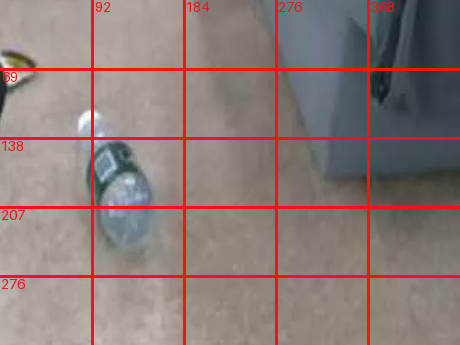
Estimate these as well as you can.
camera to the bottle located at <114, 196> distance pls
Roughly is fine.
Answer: 61 cm
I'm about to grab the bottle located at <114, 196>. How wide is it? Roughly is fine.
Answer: 6 cm
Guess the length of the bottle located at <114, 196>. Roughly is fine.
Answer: 16 cm
